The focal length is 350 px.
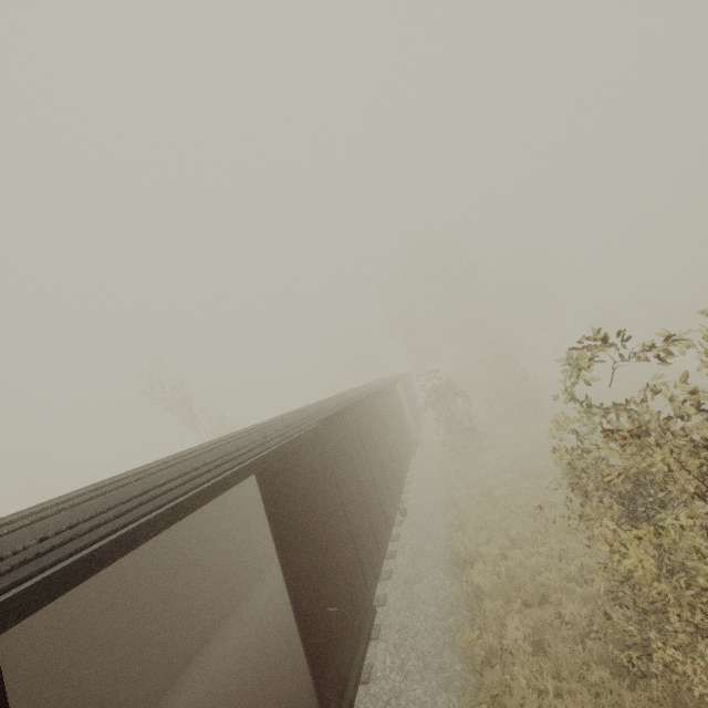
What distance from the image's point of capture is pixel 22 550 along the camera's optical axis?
7.95 feet

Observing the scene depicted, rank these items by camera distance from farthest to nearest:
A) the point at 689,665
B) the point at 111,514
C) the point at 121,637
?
the point at 121,637 > the point at 689,665 > the point at 111,514

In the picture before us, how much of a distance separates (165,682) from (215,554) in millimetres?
2189

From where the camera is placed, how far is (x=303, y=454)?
5.98 m

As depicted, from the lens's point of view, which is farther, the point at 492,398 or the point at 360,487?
the point at 492,398

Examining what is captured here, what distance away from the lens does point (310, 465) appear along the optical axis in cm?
609

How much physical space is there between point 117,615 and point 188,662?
1.87 m

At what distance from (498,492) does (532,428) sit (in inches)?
357

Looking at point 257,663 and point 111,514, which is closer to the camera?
point 111,514

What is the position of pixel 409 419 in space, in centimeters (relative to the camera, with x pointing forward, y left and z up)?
(2773, -438, -516)

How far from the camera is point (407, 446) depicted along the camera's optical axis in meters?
16.5

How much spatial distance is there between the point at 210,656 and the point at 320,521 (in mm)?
3642

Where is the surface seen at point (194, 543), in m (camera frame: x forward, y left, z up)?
(7.46, 3.37, -4.00)

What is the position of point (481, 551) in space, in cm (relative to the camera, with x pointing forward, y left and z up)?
(1007, -363, -562)

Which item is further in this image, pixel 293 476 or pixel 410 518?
pixel 410 518

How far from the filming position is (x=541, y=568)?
28.5 feet

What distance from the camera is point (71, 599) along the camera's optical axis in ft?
16.9

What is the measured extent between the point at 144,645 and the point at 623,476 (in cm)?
757

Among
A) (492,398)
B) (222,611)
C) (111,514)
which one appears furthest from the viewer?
(492,398)

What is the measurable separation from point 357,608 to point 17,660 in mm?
4629
